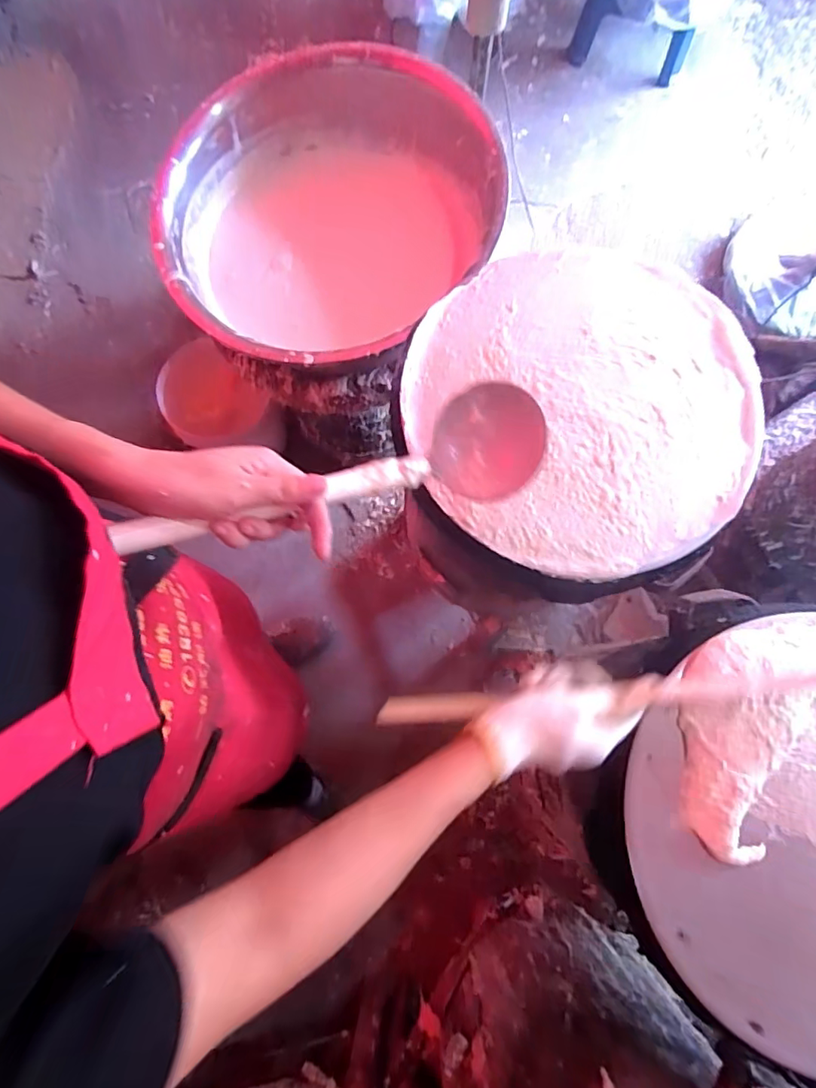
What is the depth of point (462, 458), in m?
0.363
